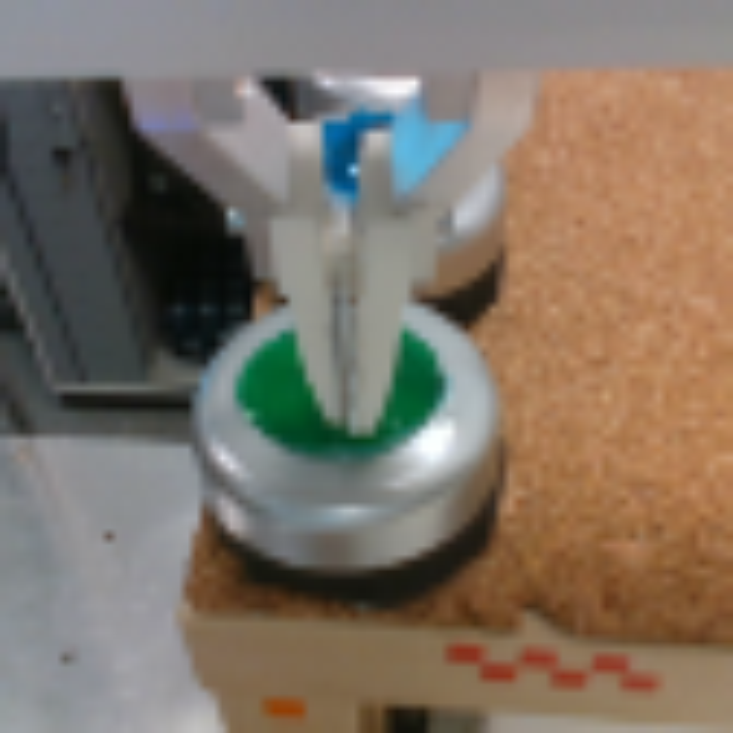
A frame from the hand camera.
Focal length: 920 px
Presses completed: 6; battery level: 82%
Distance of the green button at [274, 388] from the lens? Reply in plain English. Measured from the camera, the green button at [274, 388] is 19.9 cm away.
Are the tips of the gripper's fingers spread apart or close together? Close together
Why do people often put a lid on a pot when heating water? A lid keeps the heat in, so the water boils sooner.
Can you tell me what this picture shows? A pale two-fingered gripper is over a round silver object with a green center, which sits on a cork-like surface with a similar blue-centered object behind it.
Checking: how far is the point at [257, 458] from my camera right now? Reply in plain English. Seen from the camera, the point at [257, 458] lies at a depth of 18.8 cm.
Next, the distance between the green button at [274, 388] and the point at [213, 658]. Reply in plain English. distance from the green button at [274, 388] to the point at [213, 658] is roughly 6.8 cm
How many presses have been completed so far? 6 presses
